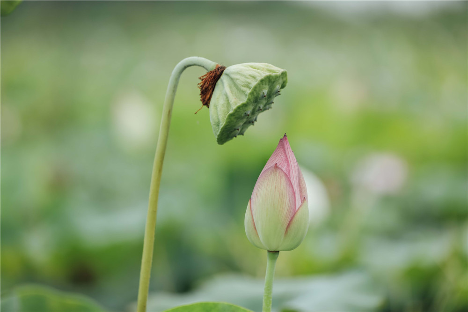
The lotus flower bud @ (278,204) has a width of 6 centimetres.
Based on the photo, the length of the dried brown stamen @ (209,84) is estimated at 5 centimetres.
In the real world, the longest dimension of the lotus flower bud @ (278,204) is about 11 centimetres.
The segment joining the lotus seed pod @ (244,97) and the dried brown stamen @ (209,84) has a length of 6 centimetres.
